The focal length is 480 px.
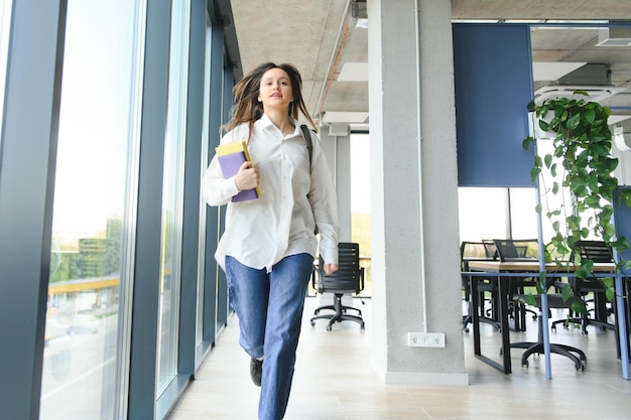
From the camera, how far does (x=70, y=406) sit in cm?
140

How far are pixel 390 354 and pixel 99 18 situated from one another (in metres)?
2.44

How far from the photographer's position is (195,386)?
9.16 feet

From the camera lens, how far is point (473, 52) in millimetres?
3463

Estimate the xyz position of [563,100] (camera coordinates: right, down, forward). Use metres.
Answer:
(1.75, -0.77, 3.35)

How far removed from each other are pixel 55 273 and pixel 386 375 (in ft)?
7.35

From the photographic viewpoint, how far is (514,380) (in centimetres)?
308

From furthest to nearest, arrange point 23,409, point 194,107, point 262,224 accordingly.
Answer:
point 194,107 > point 262,224 > point 23,409

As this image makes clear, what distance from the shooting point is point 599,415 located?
238 centimetres

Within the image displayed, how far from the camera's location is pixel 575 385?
2.98m

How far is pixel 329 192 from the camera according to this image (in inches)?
78.8

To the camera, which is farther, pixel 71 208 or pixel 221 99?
pixel 221 99

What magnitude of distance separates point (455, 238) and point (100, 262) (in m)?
2.24

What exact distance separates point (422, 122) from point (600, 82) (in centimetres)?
420

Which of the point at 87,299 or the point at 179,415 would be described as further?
the point at 179,415

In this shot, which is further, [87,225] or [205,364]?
[205,364]

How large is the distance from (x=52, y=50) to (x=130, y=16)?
1.11 metres

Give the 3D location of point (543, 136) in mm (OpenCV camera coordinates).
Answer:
(1657, -534, 3457)

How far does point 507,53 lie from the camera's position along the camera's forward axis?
349 centimetres

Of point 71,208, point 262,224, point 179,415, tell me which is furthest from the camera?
point 179,415

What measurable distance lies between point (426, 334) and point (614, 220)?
67.0 inches

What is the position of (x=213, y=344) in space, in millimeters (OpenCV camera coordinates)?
(-880, 1162, 4098)

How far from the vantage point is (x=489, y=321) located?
4.43 meters
